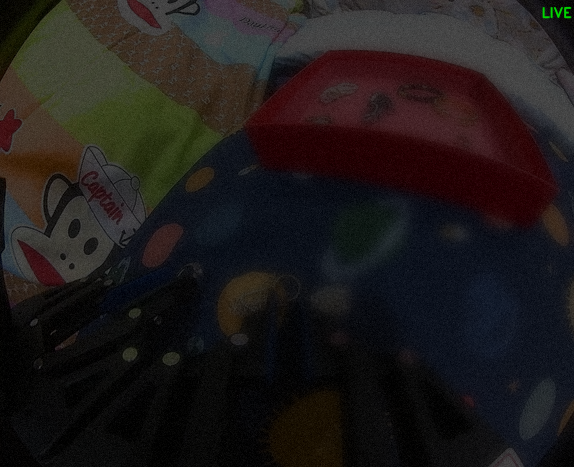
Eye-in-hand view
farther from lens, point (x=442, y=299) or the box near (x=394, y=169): The box near (x=394, y=169).
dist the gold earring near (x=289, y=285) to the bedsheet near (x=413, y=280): 73 millimetres.
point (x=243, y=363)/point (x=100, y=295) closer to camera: Point (x=243, y=363).
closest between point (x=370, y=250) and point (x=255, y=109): Point (x=370, y=250).
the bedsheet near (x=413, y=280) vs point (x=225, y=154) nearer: The bedsheet near (x=413, y=280).
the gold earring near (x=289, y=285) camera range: 131 millimetres.
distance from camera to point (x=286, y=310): 124 millimetres.
